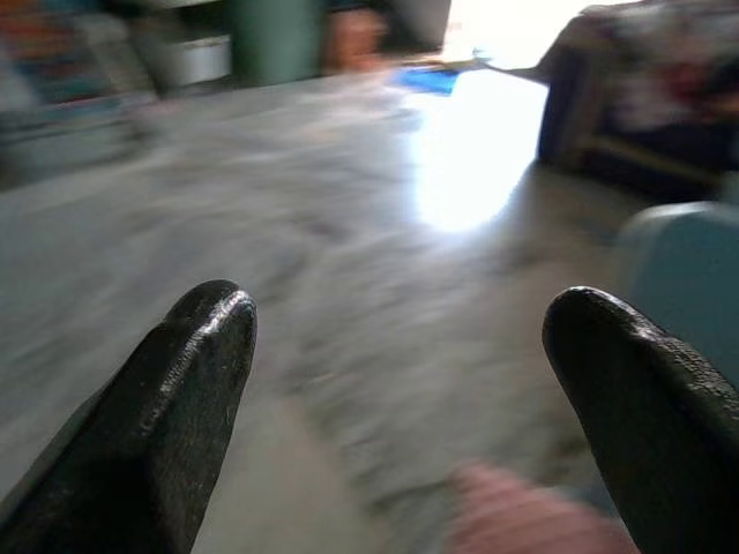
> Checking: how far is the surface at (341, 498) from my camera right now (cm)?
80.1cm.
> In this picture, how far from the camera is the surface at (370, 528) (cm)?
78.0cm.
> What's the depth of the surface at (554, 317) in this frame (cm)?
10.2cm.
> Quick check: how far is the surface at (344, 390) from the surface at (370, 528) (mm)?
253mm.
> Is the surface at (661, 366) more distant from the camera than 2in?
Yes.
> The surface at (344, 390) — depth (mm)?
936mm.
